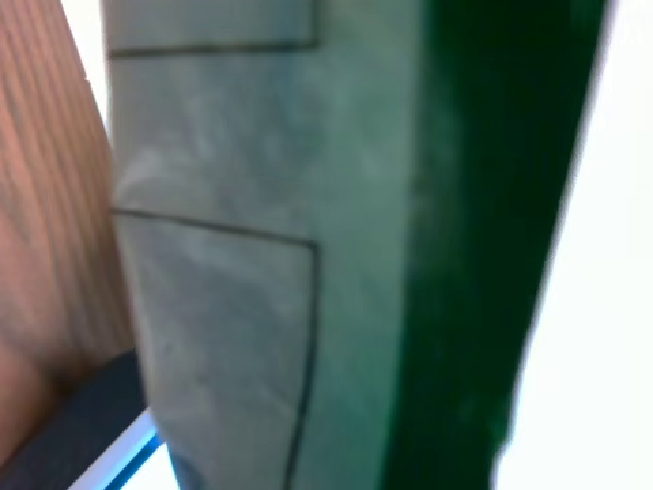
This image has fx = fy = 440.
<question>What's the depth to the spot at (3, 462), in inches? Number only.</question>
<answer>7</answer>
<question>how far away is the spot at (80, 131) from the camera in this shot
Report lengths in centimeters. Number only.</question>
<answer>23</answer>
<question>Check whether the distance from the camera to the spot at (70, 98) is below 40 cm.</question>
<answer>Yes.</answer>
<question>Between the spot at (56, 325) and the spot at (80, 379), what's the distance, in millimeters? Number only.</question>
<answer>30</answer>
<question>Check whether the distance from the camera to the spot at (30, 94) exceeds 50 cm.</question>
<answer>No.</answer>
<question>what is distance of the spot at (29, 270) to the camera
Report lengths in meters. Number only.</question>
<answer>0.20</answer>
